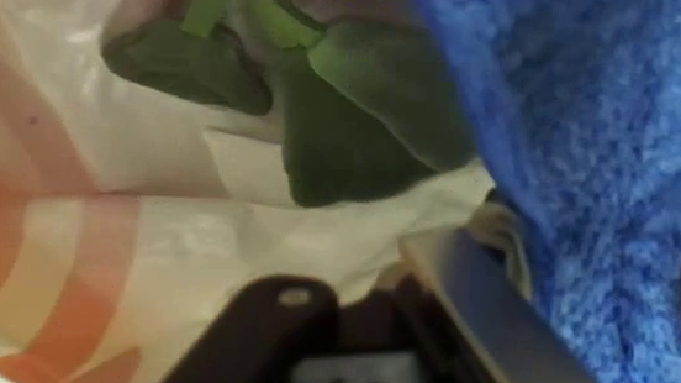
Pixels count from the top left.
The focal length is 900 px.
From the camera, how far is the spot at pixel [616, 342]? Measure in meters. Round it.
Roughly 0.15m from the viewpoint.

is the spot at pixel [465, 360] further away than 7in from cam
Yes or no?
no

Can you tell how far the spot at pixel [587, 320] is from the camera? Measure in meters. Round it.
Its depth is about 0.15m.

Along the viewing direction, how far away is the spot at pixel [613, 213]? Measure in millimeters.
139mm or so.

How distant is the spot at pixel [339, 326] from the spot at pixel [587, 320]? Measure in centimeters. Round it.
Roughly 5cm in a straight line.

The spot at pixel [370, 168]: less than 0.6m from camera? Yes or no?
yes

